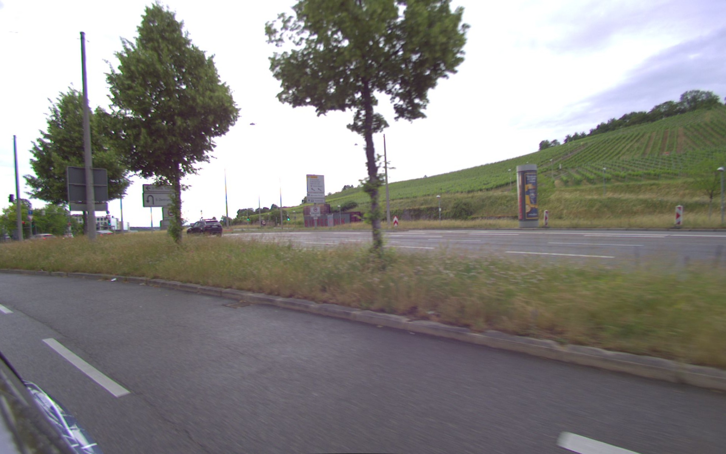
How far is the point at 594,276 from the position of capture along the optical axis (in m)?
6.24

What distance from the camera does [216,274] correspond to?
10.4m

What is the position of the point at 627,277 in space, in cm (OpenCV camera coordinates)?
(385, 72, 538)

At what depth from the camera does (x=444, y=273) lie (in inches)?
285

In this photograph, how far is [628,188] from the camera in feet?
170

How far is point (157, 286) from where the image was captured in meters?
10.4

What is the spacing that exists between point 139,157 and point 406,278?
42.5 ft

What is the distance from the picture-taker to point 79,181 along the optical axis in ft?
67.2

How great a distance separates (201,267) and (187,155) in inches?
247

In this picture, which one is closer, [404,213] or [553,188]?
[553,188]

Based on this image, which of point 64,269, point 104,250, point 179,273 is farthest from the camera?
point 104,250

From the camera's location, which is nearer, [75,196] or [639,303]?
[639,303]

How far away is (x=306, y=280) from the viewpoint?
8164 mm

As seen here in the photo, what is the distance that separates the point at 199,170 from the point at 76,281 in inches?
266

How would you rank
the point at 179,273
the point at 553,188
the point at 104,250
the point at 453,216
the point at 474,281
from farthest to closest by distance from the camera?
1. the point at 453,216
2. the point at 553,188
3. the point at 104,250
4. the point at 179,273
5. the point at 474,281

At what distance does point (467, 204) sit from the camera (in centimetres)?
5828

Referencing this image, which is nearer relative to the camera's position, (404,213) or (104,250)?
(104,250)

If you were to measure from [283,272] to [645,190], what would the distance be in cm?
5689

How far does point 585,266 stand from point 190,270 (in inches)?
369

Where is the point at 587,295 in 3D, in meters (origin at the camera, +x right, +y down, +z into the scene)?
(3.18, 0.94, 5.21)

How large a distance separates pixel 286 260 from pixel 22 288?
818cm

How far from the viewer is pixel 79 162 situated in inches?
939

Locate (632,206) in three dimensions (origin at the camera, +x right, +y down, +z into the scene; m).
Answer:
(30.65, -2.08, 42.00)
